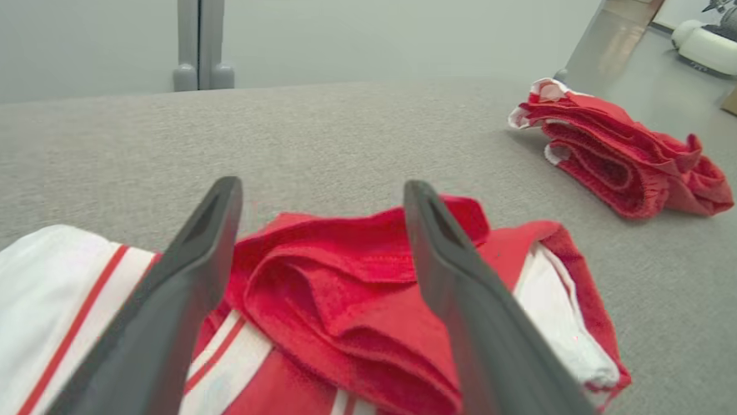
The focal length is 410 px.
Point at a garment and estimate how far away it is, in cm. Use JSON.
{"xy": [649, 173], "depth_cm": 30.2}
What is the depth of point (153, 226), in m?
0.230
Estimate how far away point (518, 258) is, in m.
0.157
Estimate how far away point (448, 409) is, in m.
0.117
